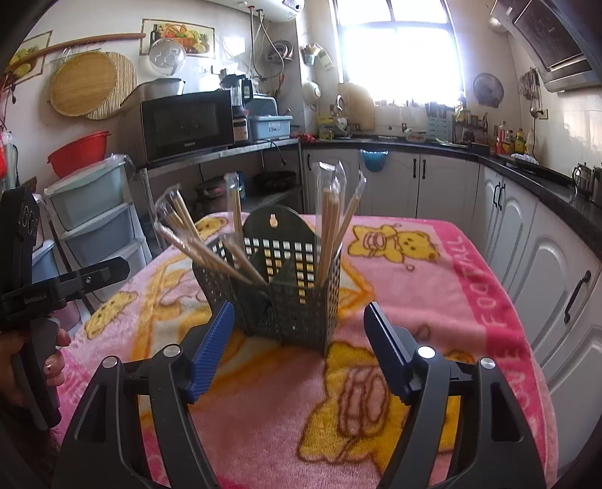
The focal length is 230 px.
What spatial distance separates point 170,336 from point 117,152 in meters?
1.058

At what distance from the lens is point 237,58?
1.289 meters

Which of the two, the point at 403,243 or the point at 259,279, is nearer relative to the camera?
the point at 259,279

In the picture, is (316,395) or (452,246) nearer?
(316,395)

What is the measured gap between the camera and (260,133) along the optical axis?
1301mm

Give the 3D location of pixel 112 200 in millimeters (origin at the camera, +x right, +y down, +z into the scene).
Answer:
(-680, -172, 628)

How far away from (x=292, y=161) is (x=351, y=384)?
5.442 feet

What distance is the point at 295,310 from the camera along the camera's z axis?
25.0 centimetres

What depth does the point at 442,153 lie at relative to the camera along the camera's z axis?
1.153m

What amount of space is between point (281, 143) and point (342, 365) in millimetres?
1388

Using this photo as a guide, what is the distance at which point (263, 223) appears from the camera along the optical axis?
0.980 ft

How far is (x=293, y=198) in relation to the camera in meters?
1.798

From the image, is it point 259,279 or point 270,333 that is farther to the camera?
point 270,333

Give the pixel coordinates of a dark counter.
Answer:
[545, 187]

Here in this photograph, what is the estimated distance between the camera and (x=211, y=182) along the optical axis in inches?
44.13

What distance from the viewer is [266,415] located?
0.198m

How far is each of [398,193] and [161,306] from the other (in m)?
1.482

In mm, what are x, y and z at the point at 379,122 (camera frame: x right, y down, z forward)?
(714, -1107, 1746)
